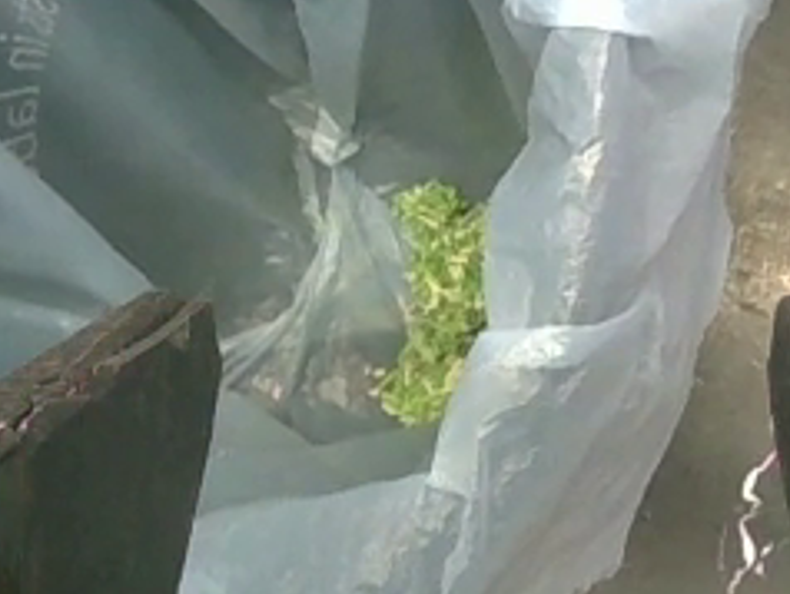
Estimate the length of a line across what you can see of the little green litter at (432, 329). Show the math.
Actual span: about 7.8 cm
Edge pixels: (424, 421), (446, 187)
Apparent span = sqrt((446 - 424)^2 + (421 - 187)^2) = 235 px
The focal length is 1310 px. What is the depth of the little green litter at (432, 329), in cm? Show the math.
Distance = focal length * actual span / apparent span = 1310 * 7.8 / 235 = 43.5 cm
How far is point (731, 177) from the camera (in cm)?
44.9
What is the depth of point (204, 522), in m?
0.207
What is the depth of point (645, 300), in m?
0.188
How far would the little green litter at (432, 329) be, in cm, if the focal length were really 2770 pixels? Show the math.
Distance = focal length * actual span / apparent span = 2770 * 7.8 / 235 = 91.9 cm
